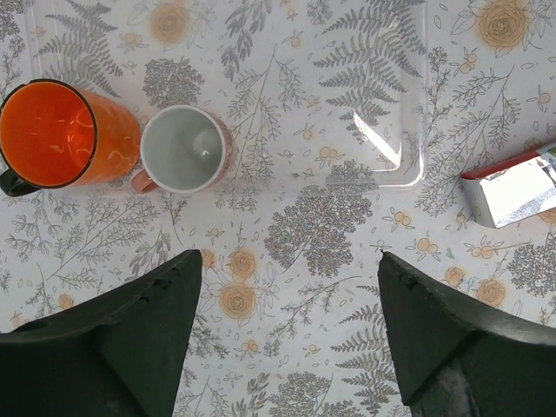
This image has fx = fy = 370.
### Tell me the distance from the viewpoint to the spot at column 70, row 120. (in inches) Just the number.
14.9

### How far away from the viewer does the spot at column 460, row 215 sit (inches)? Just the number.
14.0

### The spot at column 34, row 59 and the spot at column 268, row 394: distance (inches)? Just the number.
17.1

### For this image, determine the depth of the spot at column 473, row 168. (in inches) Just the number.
13.7

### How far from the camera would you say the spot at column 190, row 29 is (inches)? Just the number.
14.7

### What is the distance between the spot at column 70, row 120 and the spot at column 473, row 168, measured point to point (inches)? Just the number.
15.6

